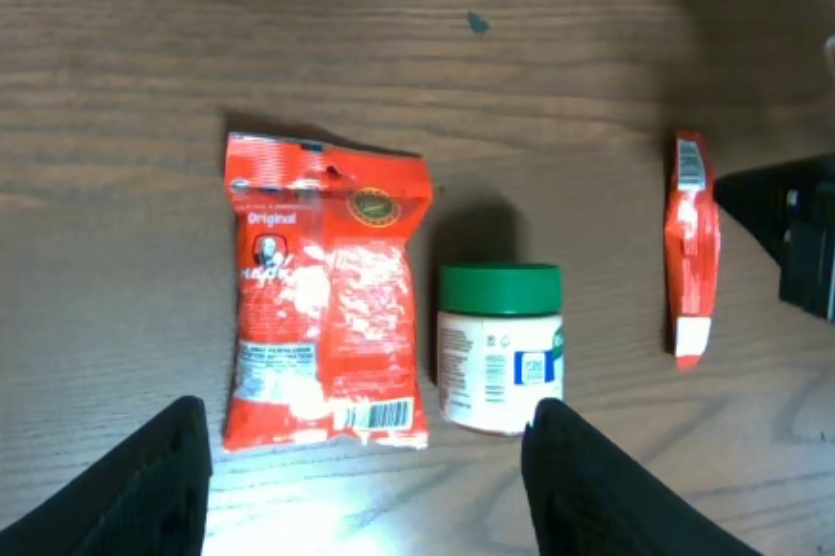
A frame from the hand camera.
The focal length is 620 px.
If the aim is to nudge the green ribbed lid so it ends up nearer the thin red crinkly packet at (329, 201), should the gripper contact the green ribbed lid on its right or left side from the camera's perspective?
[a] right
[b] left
[a]
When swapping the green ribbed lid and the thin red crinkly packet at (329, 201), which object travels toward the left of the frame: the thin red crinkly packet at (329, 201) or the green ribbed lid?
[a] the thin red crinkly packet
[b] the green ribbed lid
[b]
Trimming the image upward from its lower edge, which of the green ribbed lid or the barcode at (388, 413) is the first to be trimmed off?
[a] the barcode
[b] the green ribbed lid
[a]
